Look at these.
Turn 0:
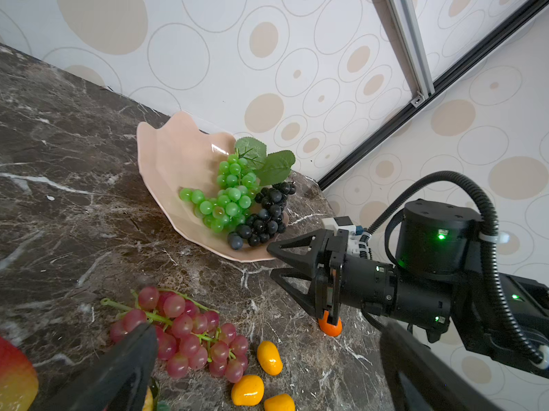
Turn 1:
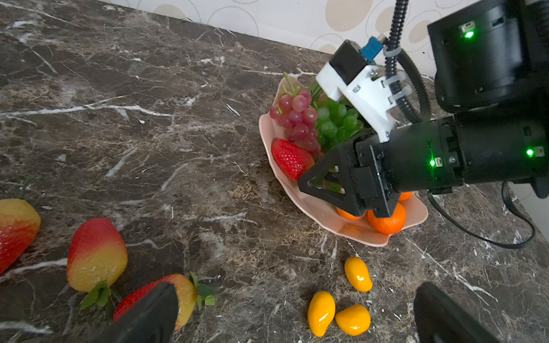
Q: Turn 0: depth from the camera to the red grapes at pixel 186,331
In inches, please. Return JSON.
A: {"answer_in": 8.1}
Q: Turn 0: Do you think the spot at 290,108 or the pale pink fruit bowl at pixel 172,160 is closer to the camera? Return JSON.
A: {"answer": "pale pink fruit bowl at pixel 172,160"}
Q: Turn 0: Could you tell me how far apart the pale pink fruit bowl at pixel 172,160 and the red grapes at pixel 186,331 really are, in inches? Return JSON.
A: {"answer_in": 9.2}
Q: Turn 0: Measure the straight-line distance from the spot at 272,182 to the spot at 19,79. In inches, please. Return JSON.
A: {"answer_in": 13.7}
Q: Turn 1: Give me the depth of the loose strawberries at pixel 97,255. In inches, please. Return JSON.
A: {"answer_in": 8.4}
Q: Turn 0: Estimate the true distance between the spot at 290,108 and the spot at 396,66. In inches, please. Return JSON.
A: {"answer_in": 11.9}
